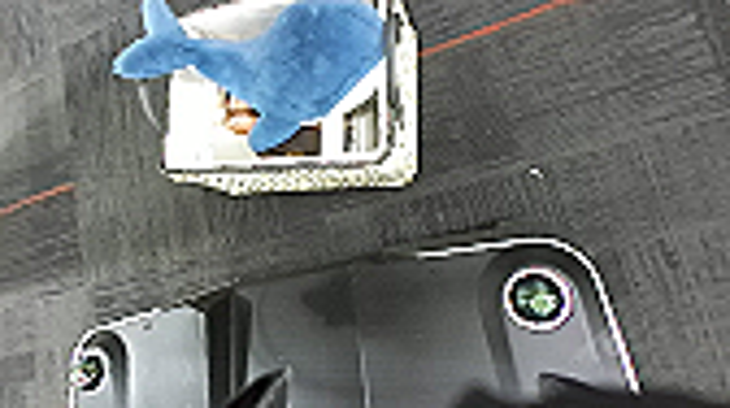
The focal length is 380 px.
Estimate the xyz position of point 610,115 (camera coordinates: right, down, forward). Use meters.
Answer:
(0.384, -0.139, 0.565)

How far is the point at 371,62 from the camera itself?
0.468 metres

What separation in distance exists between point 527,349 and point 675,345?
1.160 ft

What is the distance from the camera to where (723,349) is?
50.0cm

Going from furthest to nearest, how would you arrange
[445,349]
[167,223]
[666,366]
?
[167,223], [666,366], [445,349]

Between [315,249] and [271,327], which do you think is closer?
[271,327]

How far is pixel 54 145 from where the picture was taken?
94.1cm

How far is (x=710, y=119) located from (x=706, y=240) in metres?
0.170

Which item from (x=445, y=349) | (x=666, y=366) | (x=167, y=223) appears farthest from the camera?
(x=167, y=223)

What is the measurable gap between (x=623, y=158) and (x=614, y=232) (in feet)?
0.360

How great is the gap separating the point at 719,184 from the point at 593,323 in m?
0.386

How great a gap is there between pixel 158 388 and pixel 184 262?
36.1cm

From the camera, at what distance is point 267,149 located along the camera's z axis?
0.619 meters

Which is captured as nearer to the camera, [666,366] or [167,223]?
[666,366]

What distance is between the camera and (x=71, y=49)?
0.949 metres

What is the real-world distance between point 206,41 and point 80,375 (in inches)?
19.55

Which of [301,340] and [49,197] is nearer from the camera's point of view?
[301,340]

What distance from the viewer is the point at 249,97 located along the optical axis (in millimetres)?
567

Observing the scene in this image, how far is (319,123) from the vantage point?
23.55 inches

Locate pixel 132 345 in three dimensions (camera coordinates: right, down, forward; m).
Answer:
(-0.282, 0.175, 0.480)

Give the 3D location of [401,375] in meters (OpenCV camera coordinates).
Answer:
(0.046, 0.165, 0.370)

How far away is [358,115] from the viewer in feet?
2.156

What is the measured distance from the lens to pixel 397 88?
48.4cm
